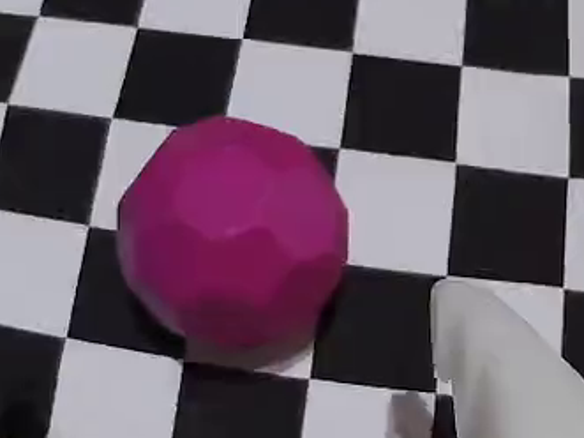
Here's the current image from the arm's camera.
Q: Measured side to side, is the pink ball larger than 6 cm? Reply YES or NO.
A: NO
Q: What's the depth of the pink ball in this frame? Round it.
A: 13 cm
